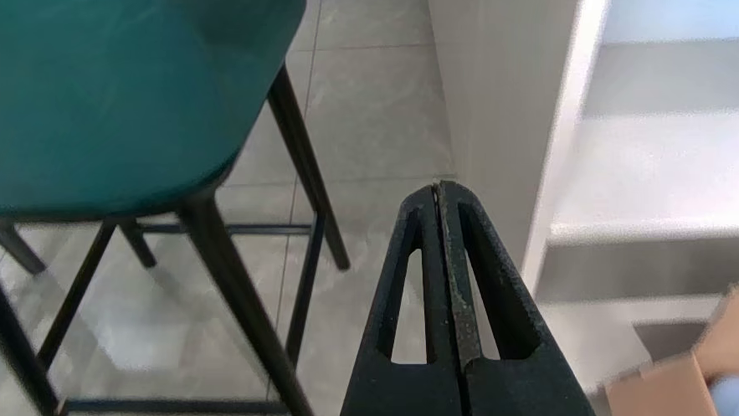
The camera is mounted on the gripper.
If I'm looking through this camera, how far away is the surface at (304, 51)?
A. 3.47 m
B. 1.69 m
B

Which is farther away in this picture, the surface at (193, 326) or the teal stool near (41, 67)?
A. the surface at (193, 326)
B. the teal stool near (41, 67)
A

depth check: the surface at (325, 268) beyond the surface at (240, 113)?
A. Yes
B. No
A

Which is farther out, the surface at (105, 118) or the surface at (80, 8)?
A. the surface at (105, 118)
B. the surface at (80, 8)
A

